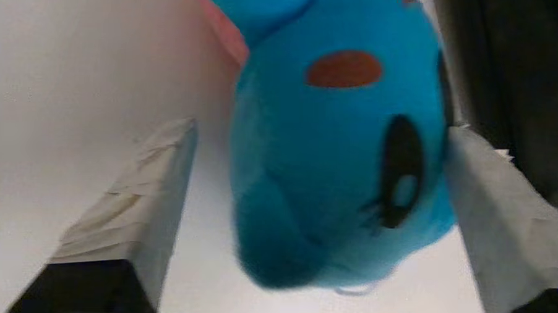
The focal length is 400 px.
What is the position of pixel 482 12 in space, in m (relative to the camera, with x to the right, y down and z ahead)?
(0.137, -0.097, 0.267)

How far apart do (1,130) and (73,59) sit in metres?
0.040

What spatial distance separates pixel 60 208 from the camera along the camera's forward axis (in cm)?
15.5

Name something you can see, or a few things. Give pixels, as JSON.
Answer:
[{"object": "blue plush toy", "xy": [329, 158]}]

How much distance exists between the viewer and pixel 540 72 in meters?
0.256

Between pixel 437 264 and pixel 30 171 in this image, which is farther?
pixel 437 264

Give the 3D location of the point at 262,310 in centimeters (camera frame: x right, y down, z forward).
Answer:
(-0.8, 7.0, 18.3)

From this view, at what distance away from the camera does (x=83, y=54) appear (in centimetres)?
16.9

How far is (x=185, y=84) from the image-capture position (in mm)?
186

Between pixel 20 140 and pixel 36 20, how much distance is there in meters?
0.051

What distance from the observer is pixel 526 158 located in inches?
10.80

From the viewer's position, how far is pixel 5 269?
0.144m

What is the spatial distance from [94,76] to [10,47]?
32 millimetres

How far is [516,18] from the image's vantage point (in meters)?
0.257

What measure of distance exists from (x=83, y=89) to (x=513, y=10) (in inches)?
10.21

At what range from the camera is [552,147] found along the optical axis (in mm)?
265

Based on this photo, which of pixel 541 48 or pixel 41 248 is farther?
pixel 541 48

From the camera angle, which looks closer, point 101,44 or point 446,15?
point 101,44
